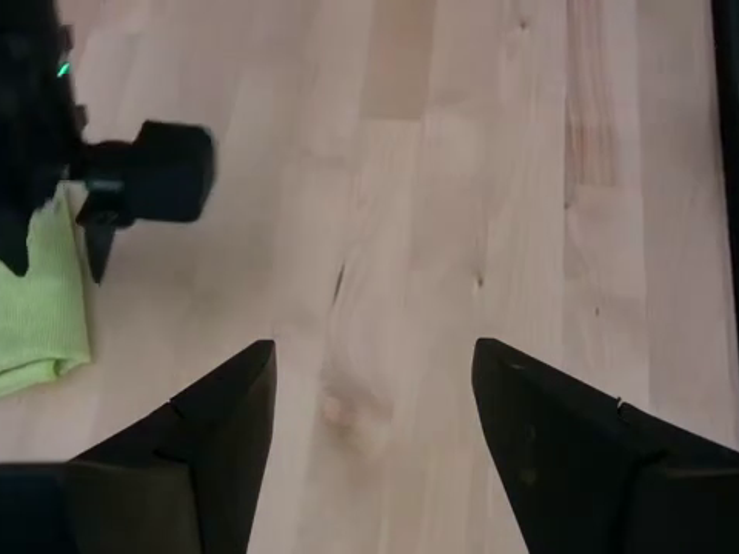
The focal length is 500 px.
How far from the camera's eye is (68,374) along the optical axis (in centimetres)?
31.1

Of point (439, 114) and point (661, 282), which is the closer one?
point (661, 282)

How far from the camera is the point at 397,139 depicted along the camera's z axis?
1.159ft

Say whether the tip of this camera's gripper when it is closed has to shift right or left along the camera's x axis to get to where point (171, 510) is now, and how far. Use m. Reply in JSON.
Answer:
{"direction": "left", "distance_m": 0.022}

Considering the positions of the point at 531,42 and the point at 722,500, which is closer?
the point at 722,500

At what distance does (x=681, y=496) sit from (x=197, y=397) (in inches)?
2.45

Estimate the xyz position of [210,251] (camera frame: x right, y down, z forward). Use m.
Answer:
(-0.110, -0.018, 0.334)

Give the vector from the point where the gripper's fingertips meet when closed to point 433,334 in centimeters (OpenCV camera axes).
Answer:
(3.8, 1.5, 20.1)

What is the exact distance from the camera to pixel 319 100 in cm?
36.6

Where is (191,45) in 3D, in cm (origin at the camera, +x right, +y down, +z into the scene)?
(-14.3, -18.6, 38.8)

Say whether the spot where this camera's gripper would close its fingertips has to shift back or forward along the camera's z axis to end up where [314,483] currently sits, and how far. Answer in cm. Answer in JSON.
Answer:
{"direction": "forward", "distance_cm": 17.6}

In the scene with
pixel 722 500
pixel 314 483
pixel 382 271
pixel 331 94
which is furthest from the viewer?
pixel 331 94

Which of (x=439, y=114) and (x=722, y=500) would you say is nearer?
(x=722, y=500)

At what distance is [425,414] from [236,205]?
188 mm

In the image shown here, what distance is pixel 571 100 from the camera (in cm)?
35.6

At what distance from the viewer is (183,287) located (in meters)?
0.327

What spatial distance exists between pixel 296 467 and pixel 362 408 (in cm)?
5.2

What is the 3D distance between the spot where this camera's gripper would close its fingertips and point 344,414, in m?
0.198

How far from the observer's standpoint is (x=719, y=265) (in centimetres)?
31.7

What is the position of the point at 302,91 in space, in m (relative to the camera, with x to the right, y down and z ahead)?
(-0.051, -0.138, 0.369)

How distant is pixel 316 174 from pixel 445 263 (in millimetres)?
109

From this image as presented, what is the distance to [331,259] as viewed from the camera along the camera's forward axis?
1.076 feet

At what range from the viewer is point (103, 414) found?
0.303m

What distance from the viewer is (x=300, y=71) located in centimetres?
37.5

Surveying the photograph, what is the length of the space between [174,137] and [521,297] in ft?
0.732

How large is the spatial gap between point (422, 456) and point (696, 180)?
24.6 centimetres

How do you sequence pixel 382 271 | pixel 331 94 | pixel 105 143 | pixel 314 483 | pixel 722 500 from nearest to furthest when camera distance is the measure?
pixel 722 500, pixel 105 143, pixel 314 483, pixel 382 271, pixel 331 94
